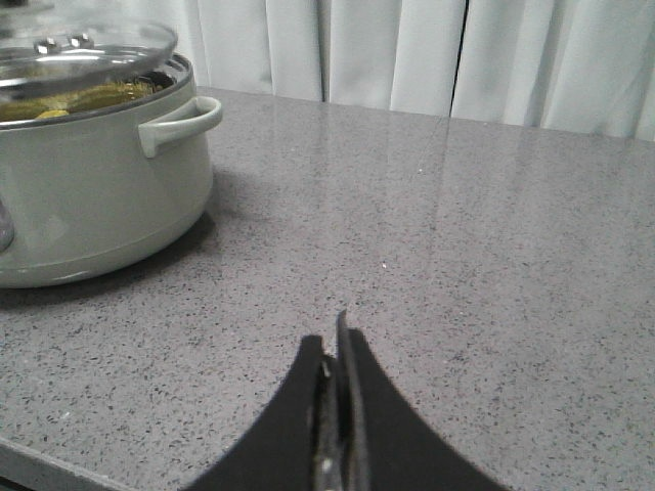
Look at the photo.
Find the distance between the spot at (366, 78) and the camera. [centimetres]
It's roughly 76.4cm from the lens.
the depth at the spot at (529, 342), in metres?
The camera is 0.345m from the spot at (529, 342).
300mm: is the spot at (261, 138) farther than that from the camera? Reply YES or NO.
YES.
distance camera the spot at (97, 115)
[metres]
Roughly 0.324m from the viewpoint.
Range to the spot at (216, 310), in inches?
14.5in or so.
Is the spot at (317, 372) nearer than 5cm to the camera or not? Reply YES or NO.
NO.
